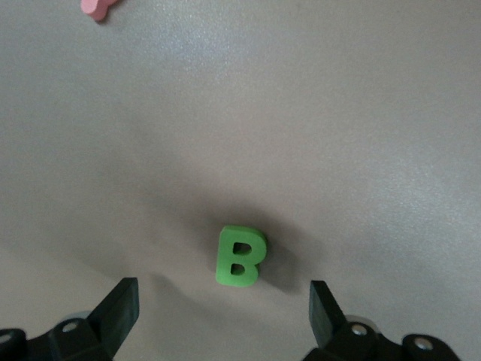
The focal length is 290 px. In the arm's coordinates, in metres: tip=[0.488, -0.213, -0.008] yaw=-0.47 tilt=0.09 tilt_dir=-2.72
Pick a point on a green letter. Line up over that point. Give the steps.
Green letter: at (243, 244)
Spot straight below the gripper: (224, 293)
Gap right in the image ≈ 0.011 m
Gap up in the image ≈ 0.030 m
Image right, in the arm's axes = (cos(yaw), sin(yaw)) = (cos(-0.47), sin(-0.47)) = (0.892, -0.453)
Image up, in the arm's axes = (-sin(yaw), cos(yaw)) = (0.453, 0.892)
Move = gap right × image right + gap up × image up = 0.011 × (0.892, -0.453) + 0.030 × (0.453, 0.892) = (0.023, 0.022) m
New position = tip + move = (0.488, -0.213) + (0.023, 0.022) = (0.511, -0.191) m
Distance to move = √(0.023² + 0.022²) = 0.032 m
Lined up to begin with (within 0.02 m)? 0.032 ≥ 0.02, so no
